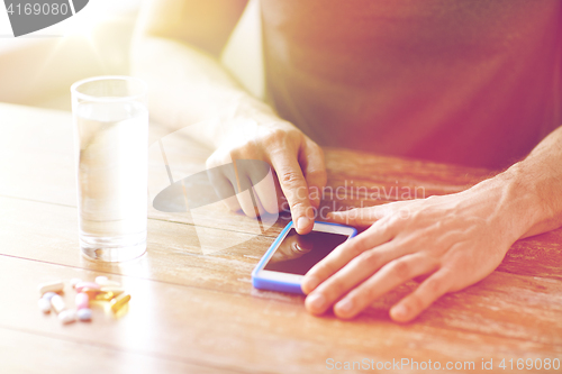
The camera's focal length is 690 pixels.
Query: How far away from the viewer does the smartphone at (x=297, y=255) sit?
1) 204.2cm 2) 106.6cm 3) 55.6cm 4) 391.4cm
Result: 3
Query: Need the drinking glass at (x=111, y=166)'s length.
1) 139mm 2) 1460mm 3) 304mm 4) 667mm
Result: 1
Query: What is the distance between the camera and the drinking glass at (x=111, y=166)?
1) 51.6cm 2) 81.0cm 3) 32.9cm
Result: 1
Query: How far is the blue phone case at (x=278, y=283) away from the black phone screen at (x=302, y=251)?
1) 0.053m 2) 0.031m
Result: 1
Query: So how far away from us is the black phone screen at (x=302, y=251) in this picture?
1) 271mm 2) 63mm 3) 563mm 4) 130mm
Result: 3
